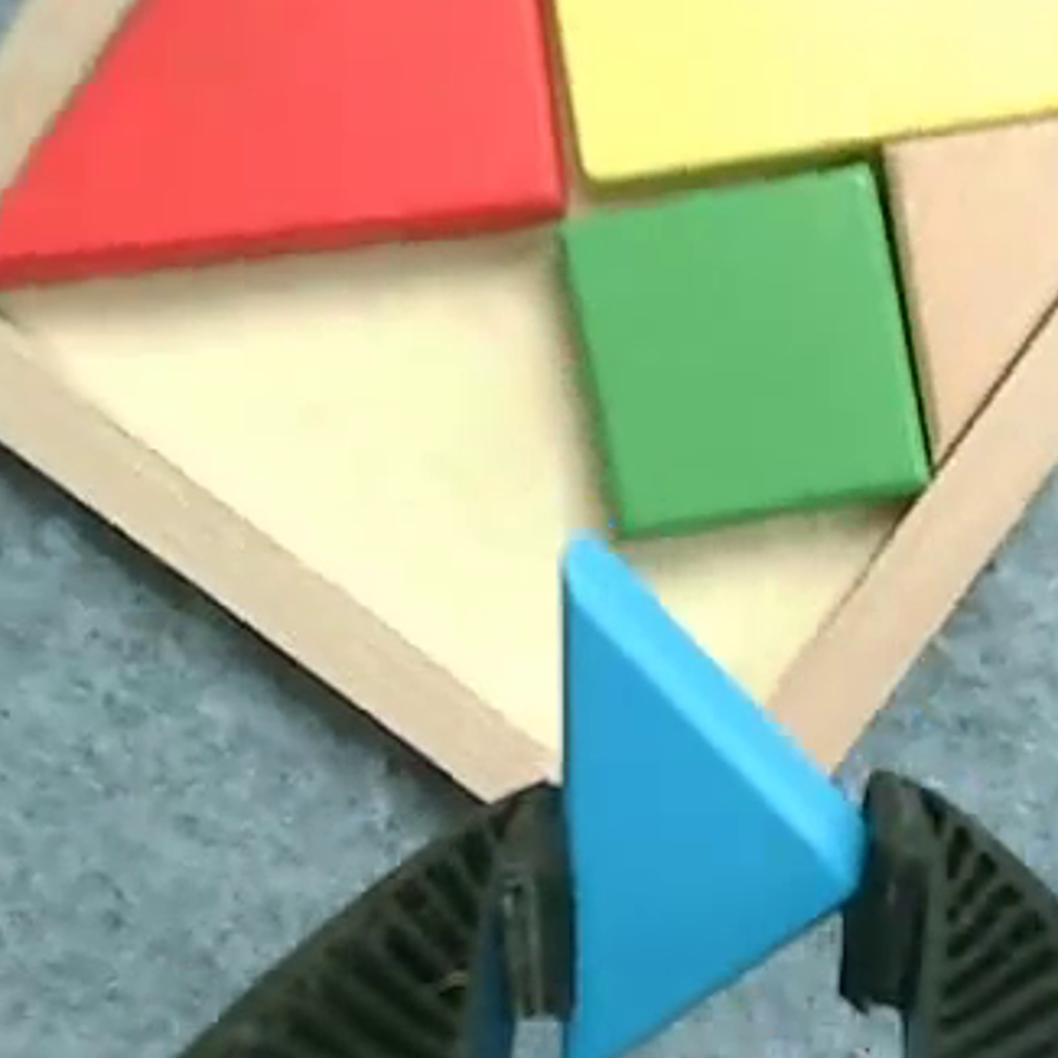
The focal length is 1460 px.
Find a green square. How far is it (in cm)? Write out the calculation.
Pixel: (743, 349)
Edge pixels: (715, 187), (770, 515)
Size in pixels = sqrt((770 - 715)**2 + (515 - 187)**2) = 333 px
Physical size ~ 3.6 cm
Depth = focal length * physical size / size in pixels = 1460 * 3.6 / 333 = 15.8 cm
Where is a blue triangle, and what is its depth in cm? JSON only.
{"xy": [668, 818], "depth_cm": 11.2}
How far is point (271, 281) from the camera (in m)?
0.169
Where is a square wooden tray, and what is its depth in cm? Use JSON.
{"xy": [196, 535], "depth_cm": 16.3}
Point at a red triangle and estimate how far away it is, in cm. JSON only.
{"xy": [304, 50], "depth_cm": 16.0}
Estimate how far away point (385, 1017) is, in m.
0.094
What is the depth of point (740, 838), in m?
0.113
